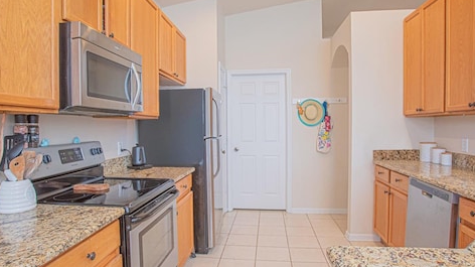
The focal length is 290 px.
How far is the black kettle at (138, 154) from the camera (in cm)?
257.6
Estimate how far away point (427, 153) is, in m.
2.85
